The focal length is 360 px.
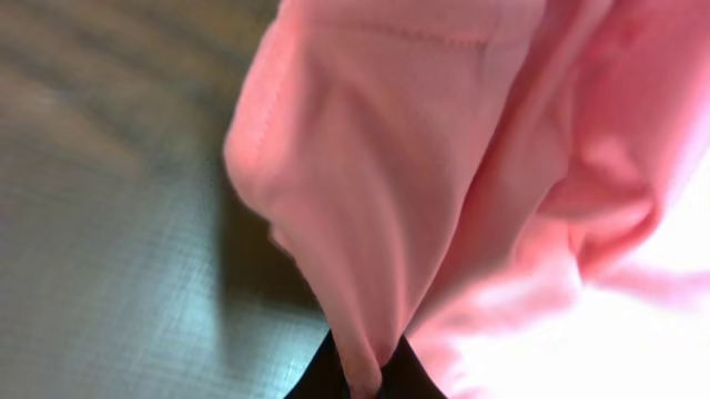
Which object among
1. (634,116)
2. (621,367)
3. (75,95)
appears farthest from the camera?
(621,367)

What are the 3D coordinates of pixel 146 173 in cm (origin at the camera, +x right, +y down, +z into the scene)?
(-5.3, -0.7, 8.9)

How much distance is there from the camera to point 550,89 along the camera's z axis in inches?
4.00

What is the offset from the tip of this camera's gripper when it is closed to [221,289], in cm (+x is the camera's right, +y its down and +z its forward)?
(-3.6, -1.0, 0.2)

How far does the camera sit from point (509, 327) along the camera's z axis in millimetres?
114

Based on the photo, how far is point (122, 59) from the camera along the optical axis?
8.4cm

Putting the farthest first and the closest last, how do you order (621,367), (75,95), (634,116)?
(621,367)
(634,116)
(75,95)

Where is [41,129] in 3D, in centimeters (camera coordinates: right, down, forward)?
(-7.5, -1.7, 8.5)

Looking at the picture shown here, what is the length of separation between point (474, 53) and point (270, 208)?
6.8 centimetres

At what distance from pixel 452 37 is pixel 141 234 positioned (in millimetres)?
95

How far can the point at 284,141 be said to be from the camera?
92 mm

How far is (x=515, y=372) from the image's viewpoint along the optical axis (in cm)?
12.2

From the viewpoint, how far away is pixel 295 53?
8.9cm

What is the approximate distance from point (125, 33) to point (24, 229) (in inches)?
2.15

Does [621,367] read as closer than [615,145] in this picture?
No

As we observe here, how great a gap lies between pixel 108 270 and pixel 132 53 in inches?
2.16

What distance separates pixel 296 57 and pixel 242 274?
0.058m

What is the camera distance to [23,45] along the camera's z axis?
0.266 ft

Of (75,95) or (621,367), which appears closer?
(75,95)

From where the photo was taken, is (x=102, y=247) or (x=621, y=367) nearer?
(x=102, y=247)

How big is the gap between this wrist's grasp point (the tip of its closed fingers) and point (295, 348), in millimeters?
21

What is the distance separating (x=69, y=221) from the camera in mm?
89

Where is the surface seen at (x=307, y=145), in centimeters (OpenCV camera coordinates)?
(-1.3, -1.4, 9.3)

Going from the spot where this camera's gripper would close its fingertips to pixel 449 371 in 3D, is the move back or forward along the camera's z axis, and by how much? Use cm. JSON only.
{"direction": "forward", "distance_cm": 2.1}

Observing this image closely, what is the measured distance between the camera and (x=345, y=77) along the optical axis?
0.092 m

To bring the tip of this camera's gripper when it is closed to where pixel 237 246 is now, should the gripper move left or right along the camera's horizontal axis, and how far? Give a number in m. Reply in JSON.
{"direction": "left", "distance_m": 0.031}
